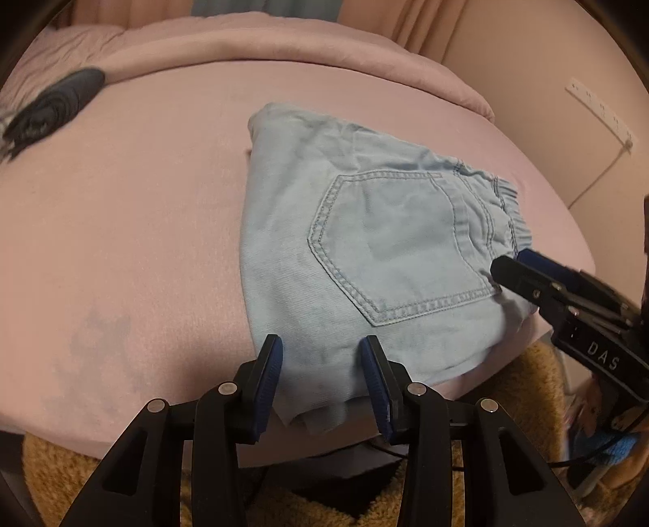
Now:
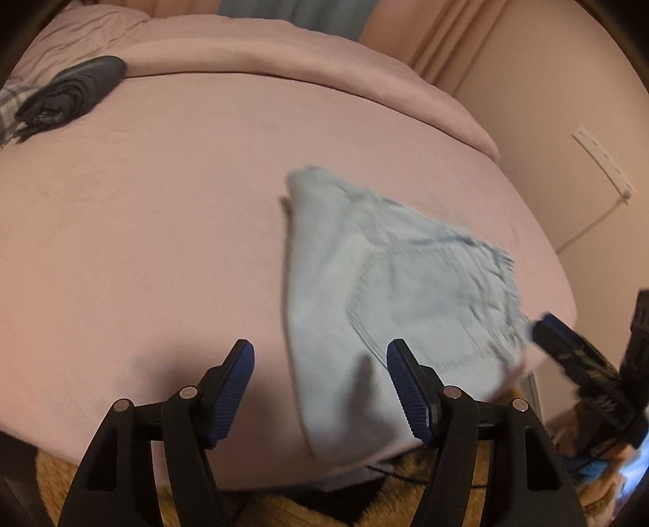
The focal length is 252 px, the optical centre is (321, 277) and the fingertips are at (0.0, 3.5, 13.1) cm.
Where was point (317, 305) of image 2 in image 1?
[272, 237]
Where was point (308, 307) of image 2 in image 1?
[261, 239]
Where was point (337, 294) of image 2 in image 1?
[296, 223]
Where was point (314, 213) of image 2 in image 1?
[267, 143]
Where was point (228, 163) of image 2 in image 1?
[198, 131]
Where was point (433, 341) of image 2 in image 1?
[427, 276]
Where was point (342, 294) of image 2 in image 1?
[303, 223]
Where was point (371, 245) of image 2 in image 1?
[339, 170]
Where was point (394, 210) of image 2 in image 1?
[365, 135]
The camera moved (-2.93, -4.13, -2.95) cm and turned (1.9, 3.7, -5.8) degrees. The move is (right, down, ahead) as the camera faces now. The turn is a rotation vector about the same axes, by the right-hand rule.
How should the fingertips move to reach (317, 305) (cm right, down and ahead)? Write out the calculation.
Match in image 1: (272, 237)
Lens distortion: small
Corrected for the turn = (272, 237) rotated by (-1.9, -3.7, 5.8) degrees = (259, 239)
Disparity in y = 239 − 305 = -66 px
Pixels from centre = 239 − 277 = -38 px
Depth = (focal length × move down − pixels from centre × move ahead) ÷ disparity = (252 × (-4.13) − (-38) × (-2.95)) ÷ (-66) = (-1040.76 − 112.1) ÷ (-66) = -1152.86 ÷ (-66) = 17.5 cm
Right of the camera = (x − centre x) × depth ÷ focal length = (317 − 321) × 17.5 ÷ 252 = -0.3 cm
Down from the camera = (y − centre y) × depth ÷ focal length = (305 − 277) × 17.5 ÷ 252 = 1.9 cm
From the fingertips = (right, down, depth) − fingertips = (-0.3, 1.9, 17.5) − (0.0, 3.5, 13.1) = (-0.3, -1.6, 4.4) cm
If I closed now, would that point be between the fingertips? no
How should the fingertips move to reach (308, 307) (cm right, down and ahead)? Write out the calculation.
Match in image 1: (261, 239)
Lens distortion: small
Corrected for the turn = (261, 239) rotated by (-1.9, -3.7, 5.8) degrees = (248, 240)
Disparity in y = 240 − 307 = -67 px
Pixels from centre = 240 − 277 = -37 px
Depth = (focal length × move down − pixels from centre × move ahead) ÷ disparity = (252 × (-4.13) − (-37) × (-2.95)) ÷ (-67) = (-1040.76 − 109.15) ÷ (-67) = -1149.91 ÷ (-67) = 17.2 cm
Right of the camera = (x − centre x) × depth ÷ focal length = (308 − 321) × 17.2 ÷ 252 = -0.9 cm
Down from the camera = (y − centre y) × depth ÷ focal length = (307 − 277) × 17.2 ÷ 252 = 2.0 cm
From the fingertips = (right, down, depth) − fingertips = (-0.9, 2.0, 17.2) − (0.0, 3.5, 13.1) = (-0.9, -1.5, 4.1) cm
If I closed now, would that point be between the fingertips? no
